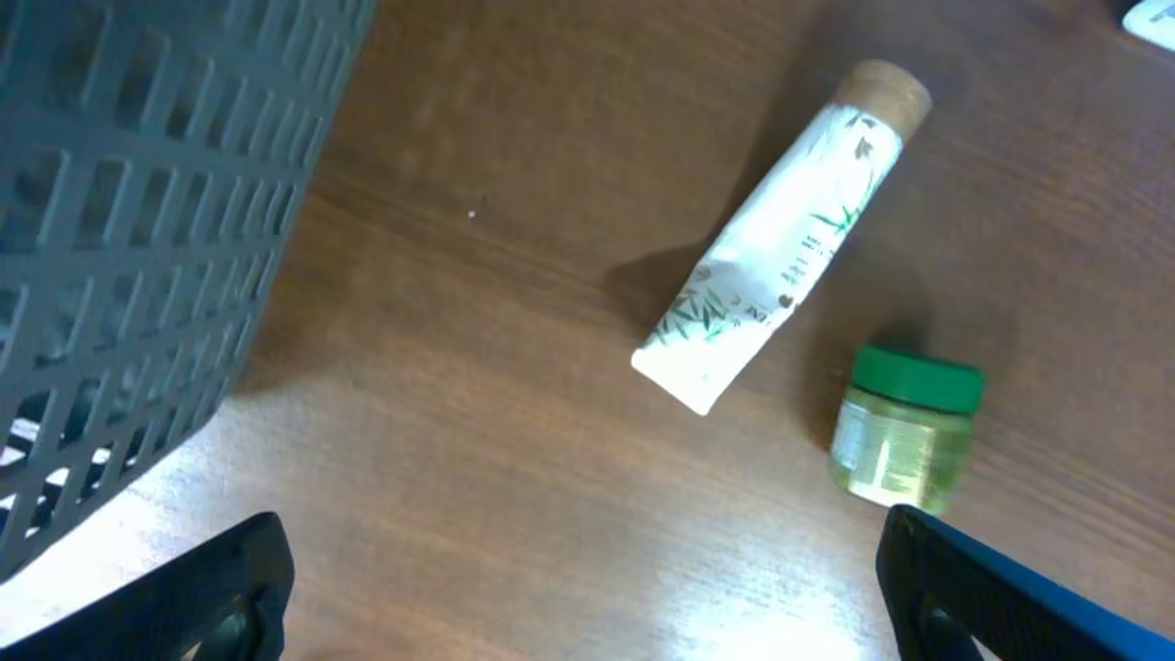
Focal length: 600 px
Prompt: Were the photo printed and hung upside down on a wall, which of the tube or the gold cap at pixel (884,90) would be seen nearer the floor?
Response: the gold cap

Prompt: If an opening were sized for the gold cap at pixel (884,90) but the tube needed to pass through, would it be too narrow or too wide?
Response: too narrow

Prompt: When sorting by increasing size, is it an error if the gold cap at pixel (884,90) comes earlier than the tube?
Response: no

